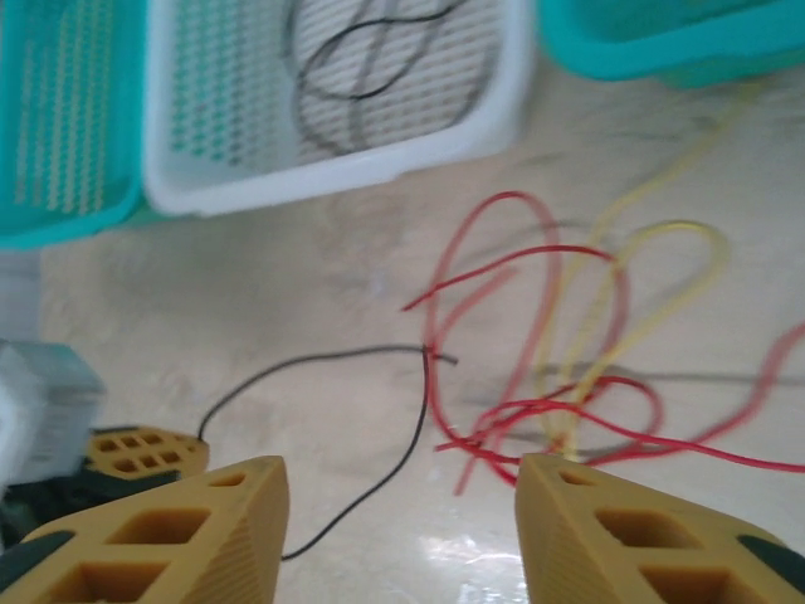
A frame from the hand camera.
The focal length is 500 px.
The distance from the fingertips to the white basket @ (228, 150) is 33.3 cm.
